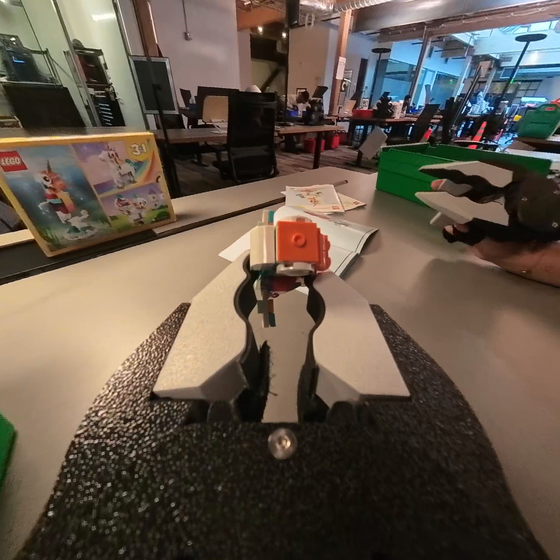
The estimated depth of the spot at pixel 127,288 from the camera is 286 millimetres.
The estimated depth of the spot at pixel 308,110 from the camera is 3168 millimetres.
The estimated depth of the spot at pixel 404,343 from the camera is 78 millimetres.
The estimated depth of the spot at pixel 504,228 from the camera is 261 millimetres.
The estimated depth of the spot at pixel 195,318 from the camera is 87 millimetres.
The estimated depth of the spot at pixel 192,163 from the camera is 4248 millimetres.
